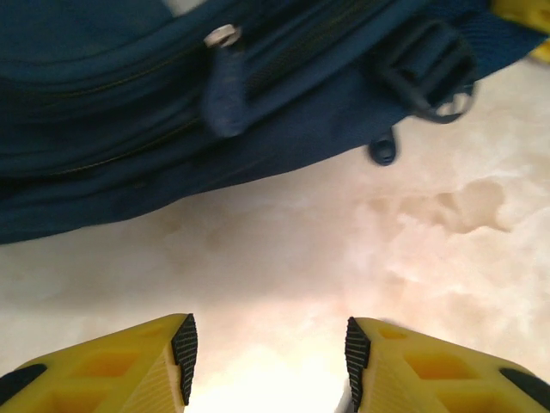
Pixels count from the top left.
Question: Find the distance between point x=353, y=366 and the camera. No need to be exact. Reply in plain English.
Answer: The distance between the lens and point x=353, y=366 is 8 cm.

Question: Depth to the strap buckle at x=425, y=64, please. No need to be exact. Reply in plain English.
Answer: The camera depth at the strap buckle at x=425, y=64 is 12 cm.

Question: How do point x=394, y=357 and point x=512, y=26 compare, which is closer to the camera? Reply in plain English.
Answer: Between point x=512, y=26 and point x=394, y=357, the nearer to the camera turns out to be point x=394, y=357.

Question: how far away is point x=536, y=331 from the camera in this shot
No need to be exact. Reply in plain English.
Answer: Relative to the camera, point x=536, y=331 sits at a depth of 17 cm.

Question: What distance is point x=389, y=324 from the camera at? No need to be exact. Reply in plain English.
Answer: From the lens, point x=389, y=324 is about 8 cm away.

